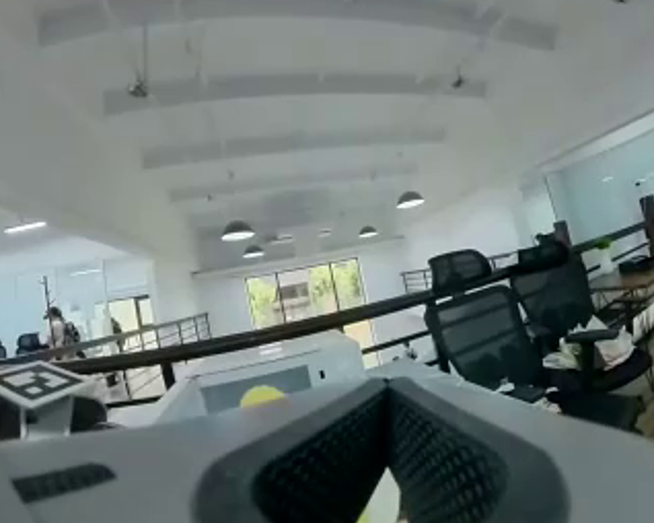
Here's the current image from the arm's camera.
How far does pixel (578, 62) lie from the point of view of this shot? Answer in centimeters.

~264 cm

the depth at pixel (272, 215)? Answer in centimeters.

~677 cm

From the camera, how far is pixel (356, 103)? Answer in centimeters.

~427 cm

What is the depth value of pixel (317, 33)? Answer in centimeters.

~290 cm

